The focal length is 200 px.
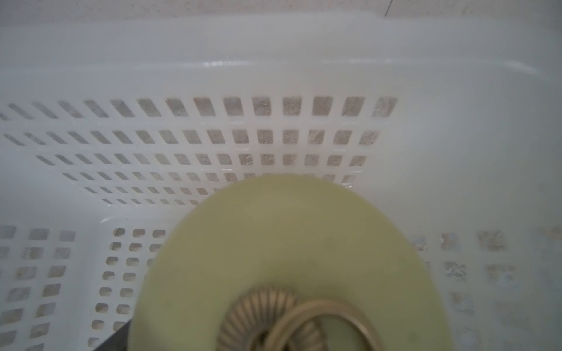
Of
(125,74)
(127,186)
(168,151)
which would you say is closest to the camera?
(125,74)

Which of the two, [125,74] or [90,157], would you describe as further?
[90,157]

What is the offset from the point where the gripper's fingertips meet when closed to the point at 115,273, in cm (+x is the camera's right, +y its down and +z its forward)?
(-11.6, 1.0, 5.0)

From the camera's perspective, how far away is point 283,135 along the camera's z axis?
0.076 metres

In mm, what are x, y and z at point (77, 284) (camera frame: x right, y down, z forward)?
(-139, 66, 140)

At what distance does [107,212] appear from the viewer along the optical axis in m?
0.151

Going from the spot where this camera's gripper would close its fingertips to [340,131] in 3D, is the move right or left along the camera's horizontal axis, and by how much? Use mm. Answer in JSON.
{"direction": "right", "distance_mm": 25}

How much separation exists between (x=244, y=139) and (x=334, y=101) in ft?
0.119

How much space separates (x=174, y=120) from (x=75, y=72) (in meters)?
0.030

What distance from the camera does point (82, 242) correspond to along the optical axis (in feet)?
0.470

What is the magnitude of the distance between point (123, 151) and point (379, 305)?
0.384 feet

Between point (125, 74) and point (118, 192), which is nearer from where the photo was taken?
point (125, 74)

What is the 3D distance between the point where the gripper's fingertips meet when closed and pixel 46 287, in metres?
0.148

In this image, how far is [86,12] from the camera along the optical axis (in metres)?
0.150

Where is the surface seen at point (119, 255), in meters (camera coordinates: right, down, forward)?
(-0.115, 0.049, 0.148)

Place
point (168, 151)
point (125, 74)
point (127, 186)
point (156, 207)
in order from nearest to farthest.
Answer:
point (125, 74)
point (168, 151)
point (127, 186)
point (156, 207)

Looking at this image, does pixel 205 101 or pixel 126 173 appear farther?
pixel 126 173

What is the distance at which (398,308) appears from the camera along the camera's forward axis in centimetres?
6.2

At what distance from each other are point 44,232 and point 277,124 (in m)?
0.158

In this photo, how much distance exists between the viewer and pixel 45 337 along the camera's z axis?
0.401 feet

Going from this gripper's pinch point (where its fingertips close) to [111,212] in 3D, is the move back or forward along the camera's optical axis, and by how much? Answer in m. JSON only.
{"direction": "forward", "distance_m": 0.056}

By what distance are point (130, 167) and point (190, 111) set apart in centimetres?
5.8

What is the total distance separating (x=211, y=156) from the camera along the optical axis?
8.8cm

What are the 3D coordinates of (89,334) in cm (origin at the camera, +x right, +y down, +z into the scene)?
(-12.7, 9.7, 13.6)

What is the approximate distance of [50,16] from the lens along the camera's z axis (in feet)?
0.498

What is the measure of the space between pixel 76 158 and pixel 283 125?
106mm

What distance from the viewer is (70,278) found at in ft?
0.448
